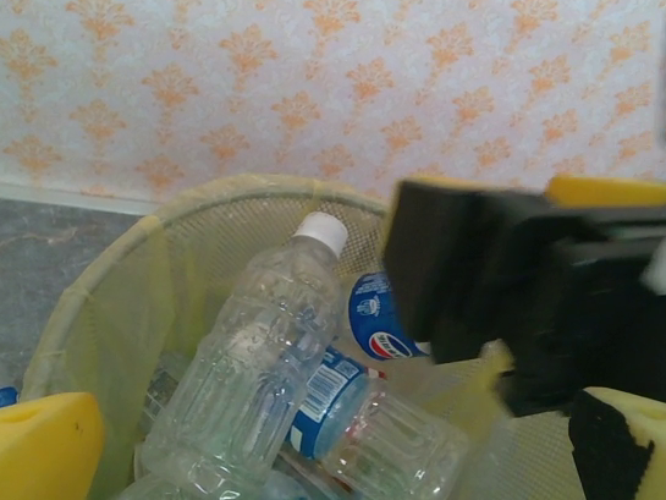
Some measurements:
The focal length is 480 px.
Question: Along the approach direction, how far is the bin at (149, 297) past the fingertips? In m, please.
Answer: around 0.139 m

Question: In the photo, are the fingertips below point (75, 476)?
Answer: no

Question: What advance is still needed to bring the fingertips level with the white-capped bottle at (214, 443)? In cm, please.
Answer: around 8.6 cm

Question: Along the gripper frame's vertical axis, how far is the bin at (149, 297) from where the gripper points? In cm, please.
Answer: down 6.4 cm

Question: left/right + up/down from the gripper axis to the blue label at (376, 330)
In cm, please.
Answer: right 2.6 cm, down 10.2 cm

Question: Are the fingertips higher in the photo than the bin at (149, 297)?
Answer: no

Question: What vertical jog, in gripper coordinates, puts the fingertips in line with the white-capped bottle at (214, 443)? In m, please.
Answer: down 0.108 m

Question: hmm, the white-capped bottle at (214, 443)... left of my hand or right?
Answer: left

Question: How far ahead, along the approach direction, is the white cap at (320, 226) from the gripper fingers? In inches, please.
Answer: around 7.6 in

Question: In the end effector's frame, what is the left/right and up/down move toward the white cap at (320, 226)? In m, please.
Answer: left 0.008 m, down 0.048 m

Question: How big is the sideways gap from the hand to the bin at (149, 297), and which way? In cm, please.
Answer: left 9.5 cm

